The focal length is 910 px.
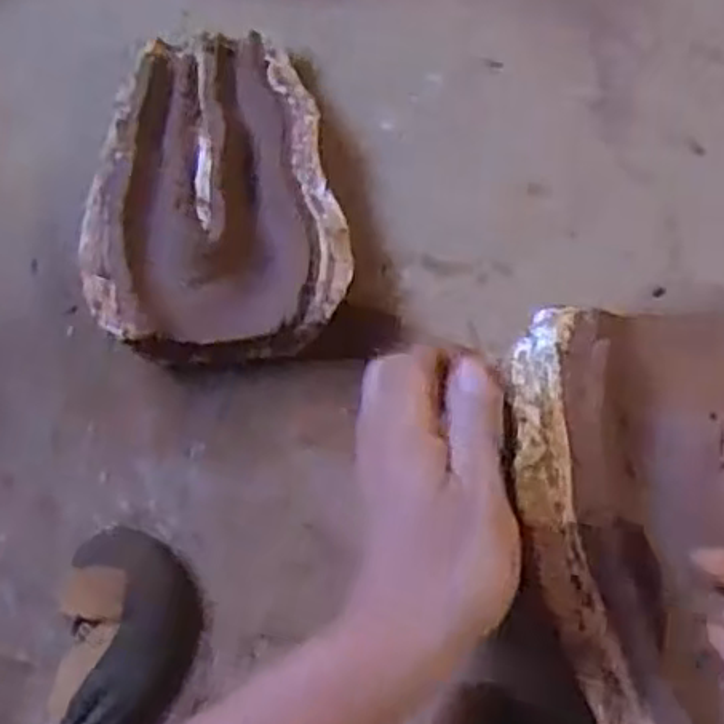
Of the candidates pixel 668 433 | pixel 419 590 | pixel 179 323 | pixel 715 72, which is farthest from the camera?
pixel 715 72

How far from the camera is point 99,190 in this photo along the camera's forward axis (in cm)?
80.5

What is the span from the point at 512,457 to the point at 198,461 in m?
0.43

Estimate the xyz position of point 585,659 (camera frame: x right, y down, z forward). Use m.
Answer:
(0.096, 0.128, 0.406)

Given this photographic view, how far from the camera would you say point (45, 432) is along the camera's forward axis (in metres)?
0.78

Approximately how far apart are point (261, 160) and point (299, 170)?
3.9 centimetres

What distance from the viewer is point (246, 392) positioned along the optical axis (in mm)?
802

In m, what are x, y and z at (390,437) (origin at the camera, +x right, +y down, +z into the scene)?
(0.012, 0.032, 0.396)

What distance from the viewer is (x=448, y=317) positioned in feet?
2.76

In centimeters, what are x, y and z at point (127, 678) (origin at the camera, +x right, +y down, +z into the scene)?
(-17.3, 23.2, 67.0)

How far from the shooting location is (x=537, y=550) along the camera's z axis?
1.344ft

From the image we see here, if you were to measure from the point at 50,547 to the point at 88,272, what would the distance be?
23.3 centimetres

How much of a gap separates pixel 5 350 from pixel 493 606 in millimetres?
591

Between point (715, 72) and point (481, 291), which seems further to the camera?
point (715, 72)

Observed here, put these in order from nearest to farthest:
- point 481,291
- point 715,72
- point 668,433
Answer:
point 668,433
point 481,291
point 715,72

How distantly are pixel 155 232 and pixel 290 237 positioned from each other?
0.390ft

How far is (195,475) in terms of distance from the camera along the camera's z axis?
78.1cm

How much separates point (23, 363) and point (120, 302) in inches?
4.68

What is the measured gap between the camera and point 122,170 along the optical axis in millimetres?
812

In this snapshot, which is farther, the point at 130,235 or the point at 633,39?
the point at 633,39

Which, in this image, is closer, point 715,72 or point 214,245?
point 214,245

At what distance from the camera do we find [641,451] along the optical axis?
0.46m

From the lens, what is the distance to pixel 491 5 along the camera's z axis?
0.96 meters
